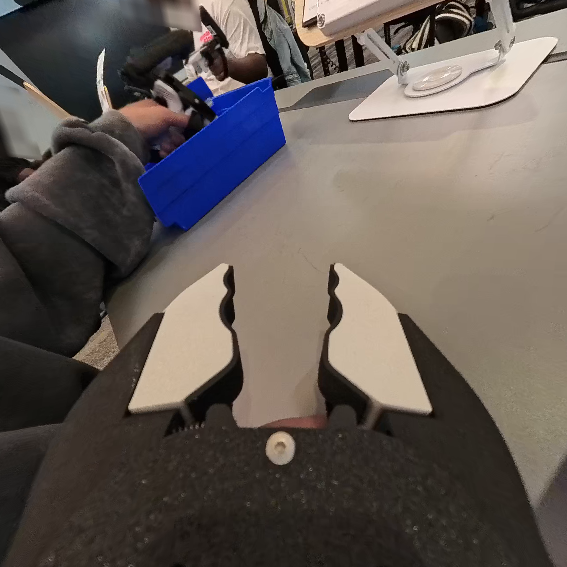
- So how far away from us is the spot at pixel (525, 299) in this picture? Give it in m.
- roughly 0.145 m
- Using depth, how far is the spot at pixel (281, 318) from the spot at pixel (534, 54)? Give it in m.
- roughly 0.460 m
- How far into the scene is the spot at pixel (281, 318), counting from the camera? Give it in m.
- roughly 0.211 m
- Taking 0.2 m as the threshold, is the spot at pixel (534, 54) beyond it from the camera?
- yep
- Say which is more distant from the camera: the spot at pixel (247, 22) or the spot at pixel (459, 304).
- the spot at pixel (247, 22)
